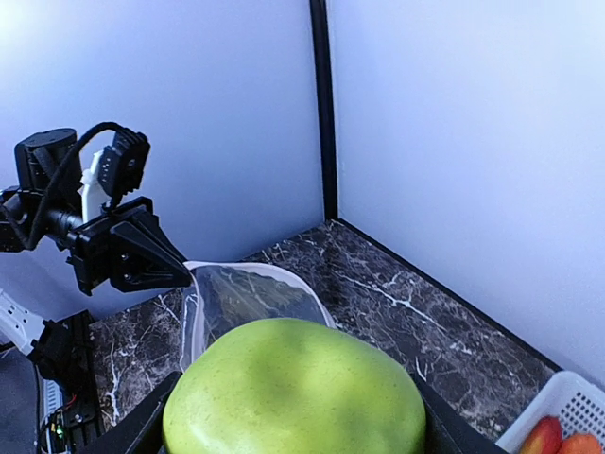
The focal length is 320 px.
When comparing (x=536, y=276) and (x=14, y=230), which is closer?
(x=14, y=230)

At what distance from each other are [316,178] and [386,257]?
29.2 cm

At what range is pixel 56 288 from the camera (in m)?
0.607

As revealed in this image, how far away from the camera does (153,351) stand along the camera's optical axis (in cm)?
56.3

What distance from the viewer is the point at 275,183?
0.818 metres

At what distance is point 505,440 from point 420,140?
1.770 feet

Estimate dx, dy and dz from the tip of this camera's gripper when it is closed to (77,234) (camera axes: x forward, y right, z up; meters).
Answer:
(0.140, -0.184, 0.046)

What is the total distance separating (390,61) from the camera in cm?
58.0

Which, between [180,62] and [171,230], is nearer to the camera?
[180,62]

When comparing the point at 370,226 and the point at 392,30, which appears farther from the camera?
the point at 370,226

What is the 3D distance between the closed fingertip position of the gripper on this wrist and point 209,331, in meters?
0.168

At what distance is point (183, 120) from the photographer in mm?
633

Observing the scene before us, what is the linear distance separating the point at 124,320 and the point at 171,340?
14.6 centimetres

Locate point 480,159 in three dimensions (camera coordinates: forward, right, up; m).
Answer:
(0.496, 0.329, 0.120)

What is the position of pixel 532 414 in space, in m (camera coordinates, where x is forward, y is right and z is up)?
(0.288, 0.307, -0.240)

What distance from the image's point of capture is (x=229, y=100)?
66.9cm

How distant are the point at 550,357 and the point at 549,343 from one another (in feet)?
0.108

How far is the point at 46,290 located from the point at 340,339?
79.3 cm

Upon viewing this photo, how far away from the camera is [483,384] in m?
0.437

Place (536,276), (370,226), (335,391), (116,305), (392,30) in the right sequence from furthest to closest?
(370,226) > (116,305) > (392,30) > (536,276) > (335,391)

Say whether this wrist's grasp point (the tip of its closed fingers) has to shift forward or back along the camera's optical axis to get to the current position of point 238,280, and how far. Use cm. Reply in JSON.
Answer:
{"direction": "forward", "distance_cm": 15.7}

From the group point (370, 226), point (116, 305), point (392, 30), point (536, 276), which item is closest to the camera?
point (536, 276)

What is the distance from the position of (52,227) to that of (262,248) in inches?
24.53

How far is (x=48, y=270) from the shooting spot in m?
0.583

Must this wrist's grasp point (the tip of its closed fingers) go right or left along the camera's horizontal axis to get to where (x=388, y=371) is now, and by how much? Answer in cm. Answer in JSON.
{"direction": "right", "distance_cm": 2.3}

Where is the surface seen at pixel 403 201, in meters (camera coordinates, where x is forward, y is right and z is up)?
(0.703, 0.248, 0.058)

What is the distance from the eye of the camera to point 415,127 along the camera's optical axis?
0.595 meters
